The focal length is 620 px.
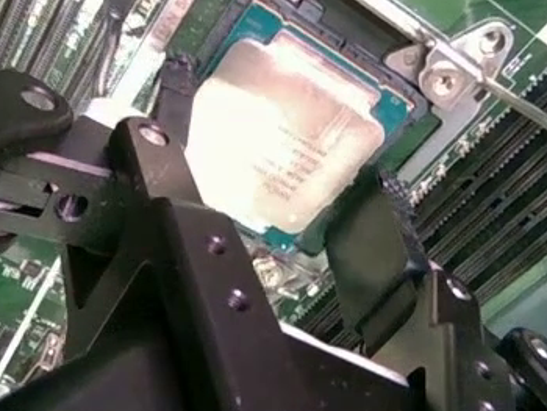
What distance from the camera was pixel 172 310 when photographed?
0.251 ft

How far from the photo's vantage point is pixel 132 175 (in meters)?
0.099

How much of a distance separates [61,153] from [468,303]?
0.255ft

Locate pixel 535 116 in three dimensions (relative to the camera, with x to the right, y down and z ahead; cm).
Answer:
(5.1, -1.7, 12.4)

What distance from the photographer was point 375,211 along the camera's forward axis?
0.144m

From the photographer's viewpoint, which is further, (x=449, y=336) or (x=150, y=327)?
(x=449, y=336)

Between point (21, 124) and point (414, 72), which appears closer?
point (21, 124)

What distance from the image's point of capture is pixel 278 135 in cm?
14.7

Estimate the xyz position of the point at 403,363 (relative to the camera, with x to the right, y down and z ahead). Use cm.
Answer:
(2.1, 2.6, 10.4)

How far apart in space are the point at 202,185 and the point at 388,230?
0.157 ft

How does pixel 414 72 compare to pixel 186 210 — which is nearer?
pixel 186 210

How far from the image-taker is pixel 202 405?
0.066 m

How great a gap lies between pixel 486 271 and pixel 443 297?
71 millimetres

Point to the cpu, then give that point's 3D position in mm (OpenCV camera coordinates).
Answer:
(283,127), at (2, -18, 146)

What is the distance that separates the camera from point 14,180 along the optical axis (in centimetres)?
9.3

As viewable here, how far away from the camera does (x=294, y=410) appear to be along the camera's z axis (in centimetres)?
6.7

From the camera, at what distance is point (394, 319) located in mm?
119

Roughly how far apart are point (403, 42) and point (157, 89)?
0.057m
